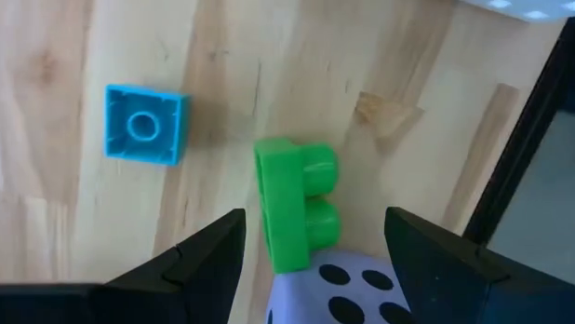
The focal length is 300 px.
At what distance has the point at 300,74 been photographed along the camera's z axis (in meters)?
0.154

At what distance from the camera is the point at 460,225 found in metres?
0.187

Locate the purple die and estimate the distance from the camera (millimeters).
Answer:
[340, 294], 141 millimeters

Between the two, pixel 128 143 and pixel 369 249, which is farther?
pixel 369 249

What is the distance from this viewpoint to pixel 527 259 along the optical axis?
0.648 ft

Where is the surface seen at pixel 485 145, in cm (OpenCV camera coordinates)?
(11.5, -0.9, 17.3)

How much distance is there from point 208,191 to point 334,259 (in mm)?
80

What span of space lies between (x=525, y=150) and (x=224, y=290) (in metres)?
0.188

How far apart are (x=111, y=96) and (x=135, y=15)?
0.042 meters

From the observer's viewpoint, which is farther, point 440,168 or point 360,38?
point 440,168

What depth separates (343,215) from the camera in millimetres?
178

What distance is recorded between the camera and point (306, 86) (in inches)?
6.13

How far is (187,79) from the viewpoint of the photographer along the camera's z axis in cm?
15.0

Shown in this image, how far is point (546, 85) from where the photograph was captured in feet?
0.538

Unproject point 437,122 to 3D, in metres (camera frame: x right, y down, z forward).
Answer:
(0.084, -0.022, 0.167)

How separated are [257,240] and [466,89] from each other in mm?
145

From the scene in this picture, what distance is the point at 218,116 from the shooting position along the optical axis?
157 mm

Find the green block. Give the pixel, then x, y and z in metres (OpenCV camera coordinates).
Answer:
(292, 212), at (0.002, 0.024, 0.140)
